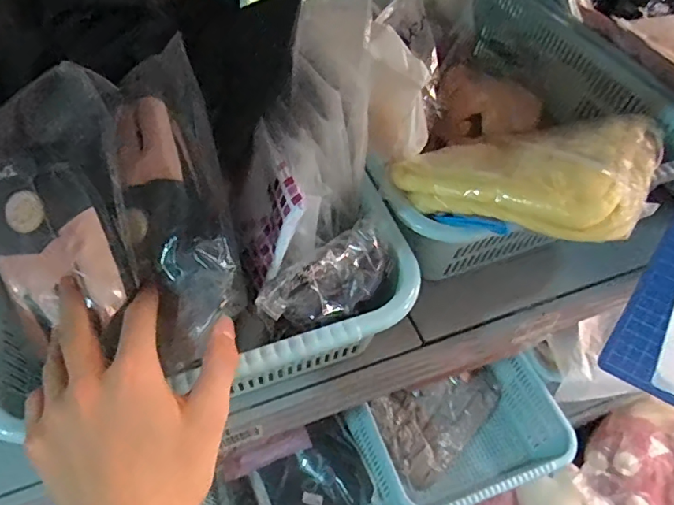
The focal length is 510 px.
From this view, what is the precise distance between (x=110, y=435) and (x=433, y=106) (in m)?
0.470

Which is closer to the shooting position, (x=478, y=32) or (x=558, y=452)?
(x=478, y=32)

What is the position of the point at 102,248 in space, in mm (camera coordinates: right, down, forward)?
(-163, -3, 351)

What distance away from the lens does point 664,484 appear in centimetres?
89.3

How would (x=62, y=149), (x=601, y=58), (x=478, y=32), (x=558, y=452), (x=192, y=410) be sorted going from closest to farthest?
(x=192, y=410) < (x=62, y=149) < (x=601, y=58) < (x=478, y=32) < (x=558, y=452)

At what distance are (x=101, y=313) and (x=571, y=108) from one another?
1.692ft

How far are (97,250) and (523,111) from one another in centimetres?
49.0

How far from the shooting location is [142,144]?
1.292ft

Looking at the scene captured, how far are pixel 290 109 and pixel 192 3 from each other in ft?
0.630

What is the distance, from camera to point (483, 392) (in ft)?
3.063

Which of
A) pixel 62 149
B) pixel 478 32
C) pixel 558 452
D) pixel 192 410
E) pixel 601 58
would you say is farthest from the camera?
pixel 558 452

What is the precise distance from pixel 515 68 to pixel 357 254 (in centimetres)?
39.0

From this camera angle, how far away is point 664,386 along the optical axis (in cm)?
32.7

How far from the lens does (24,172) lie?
0.348 meters

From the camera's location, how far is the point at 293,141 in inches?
15.64

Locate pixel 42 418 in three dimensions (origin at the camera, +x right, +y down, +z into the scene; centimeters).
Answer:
(-17.0, 9.6, 29.2)

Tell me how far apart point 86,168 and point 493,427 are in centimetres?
81.6

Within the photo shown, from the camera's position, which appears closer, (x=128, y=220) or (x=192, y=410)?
(x=192, y=410)

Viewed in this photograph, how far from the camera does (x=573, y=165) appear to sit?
378mm

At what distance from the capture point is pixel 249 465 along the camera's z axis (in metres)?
0.847

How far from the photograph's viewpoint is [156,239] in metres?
0.377

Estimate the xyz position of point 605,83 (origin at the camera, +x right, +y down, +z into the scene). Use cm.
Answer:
(28.3, -17.9, 54.2)

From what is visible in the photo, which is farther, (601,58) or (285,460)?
(285,460)
